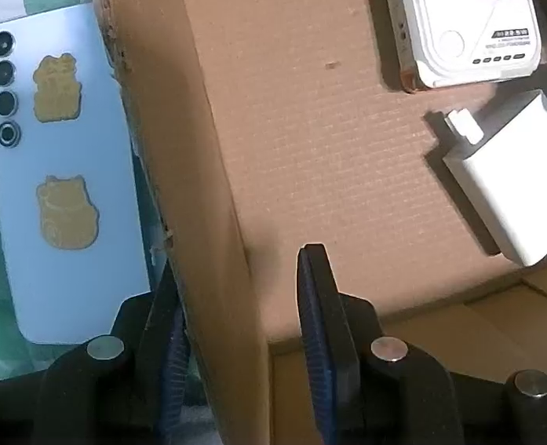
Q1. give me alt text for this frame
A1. Wrist-camera view of dark gripper fingers over the edge of a cardboard box with white items inside and a light blue phone-like object beside it.

Q2. I want to know how far the surface at [67, 198] is from the camera. In inches, please. Just the number.
A2. 8.1

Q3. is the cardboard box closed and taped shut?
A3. No, the box is open and you can see inside it.

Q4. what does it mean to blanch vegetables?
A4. Boil briefly, then chill in ice water

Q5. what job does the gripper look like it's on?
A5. It seems to be putting items into or taking them out of an open cardboard box, though a single frame can't show which.

Q6. is the surface at [426, 223] further away than 20 in from cam
Return a boolean.
A6. false

Q7. Tell me the distance from the viewpoint to the surface at [149, 51]. In inches, please. Just the number.
A7. 4.3

